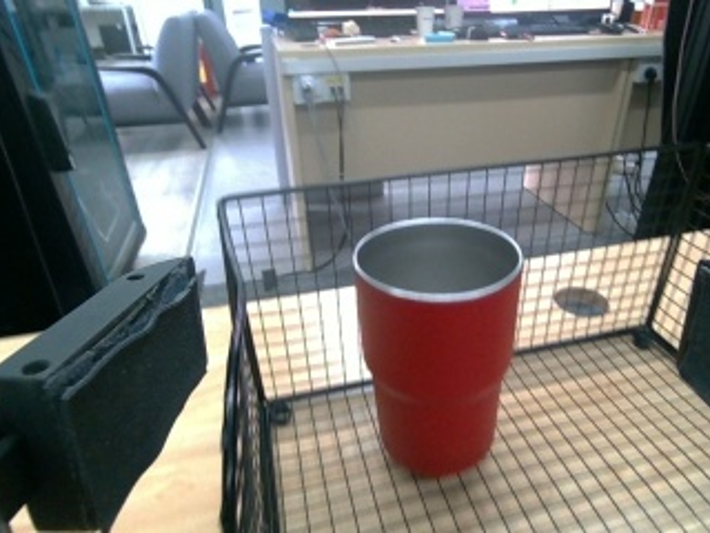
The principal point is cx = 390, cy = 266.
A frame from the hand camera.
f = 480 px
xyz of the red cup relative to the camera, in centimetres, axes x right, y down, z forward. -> 2.8, -0.1, 28.2
